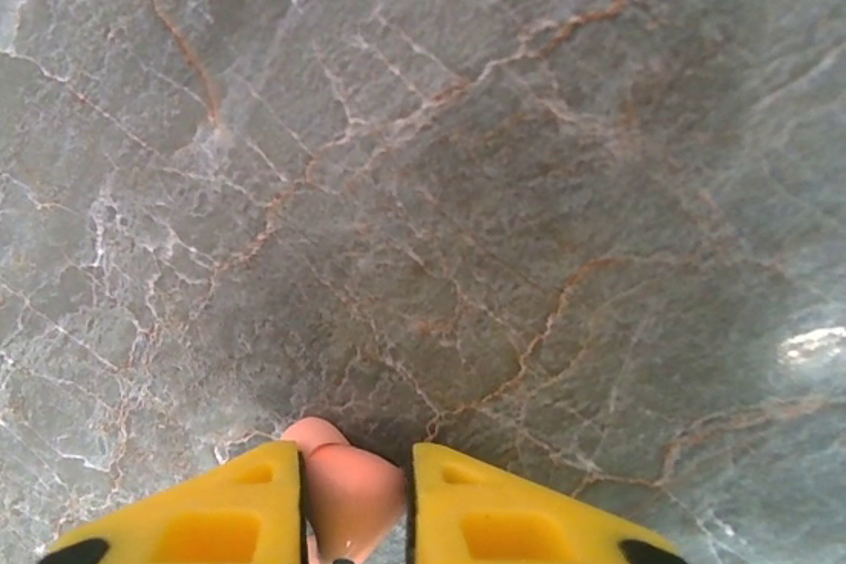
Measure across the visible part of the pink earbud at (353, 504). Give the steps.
Real span ≈ 2.0 cm
Edge pixels: (338, 429), (365, 559)
Span in the image = √((365 - 338)² + (559 - 429)²) = 133 px
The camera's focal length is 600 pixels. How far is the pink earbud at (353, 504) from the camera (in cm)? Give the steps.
Depth = focal length · real span / span in the image = 600 · 2.0 / 133 = 9.0 cm
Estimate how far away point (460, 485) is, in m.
0.075
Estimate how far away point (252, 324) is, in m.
0.097
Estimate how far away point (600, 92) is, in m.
0.068
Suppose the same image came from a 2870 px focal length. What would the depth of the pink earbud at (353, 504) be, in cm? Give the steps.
Depth = focal length · real span / span in the image = 2870 · 2.0 / 133 = 43.2 cm
